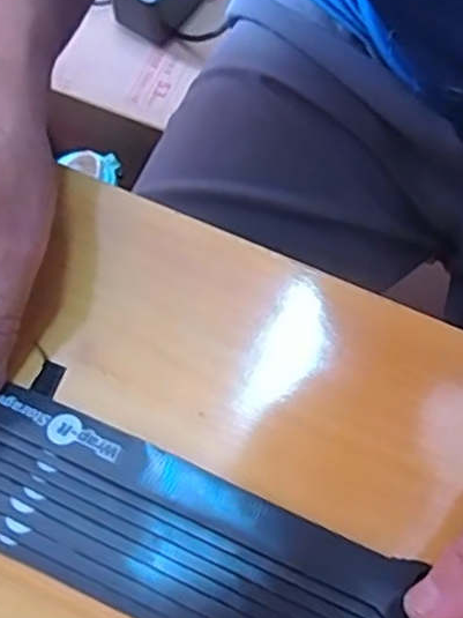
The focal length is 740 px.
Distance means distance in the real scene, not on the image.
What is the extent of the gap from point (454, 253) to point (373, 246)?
0.052 metres

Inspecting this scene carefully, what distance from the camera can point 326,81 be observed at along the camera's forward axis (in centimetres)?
44.8

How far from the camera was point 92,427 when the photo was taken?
0.947 ft

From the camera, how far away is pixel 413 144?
44.2cm

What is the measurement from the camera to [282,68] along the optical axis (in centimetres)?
45.2

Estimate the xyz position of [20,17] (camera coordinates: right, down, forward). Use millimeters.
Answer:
(-80, -109, 294)

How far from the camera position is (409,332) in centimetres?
55.4

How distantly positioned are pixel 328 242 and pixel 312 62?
0.351ft

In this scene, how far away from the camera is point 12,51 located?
29.0 cm

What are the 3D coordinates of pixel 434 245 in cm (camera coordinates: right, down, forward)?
(13.2, -4.0, 47.2)

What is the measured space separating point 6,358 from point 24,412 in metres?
0.023

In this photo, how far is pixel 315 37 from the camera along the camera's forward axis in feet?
1.478

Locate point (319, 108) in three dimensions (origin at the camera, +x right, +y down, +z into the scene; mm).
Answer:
(53, -120, 450)

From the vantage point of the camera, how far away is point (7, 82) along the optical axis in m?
0.285

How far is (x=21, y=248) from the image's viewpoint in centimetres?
28.0

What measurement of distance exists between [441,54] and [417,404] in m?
0.273
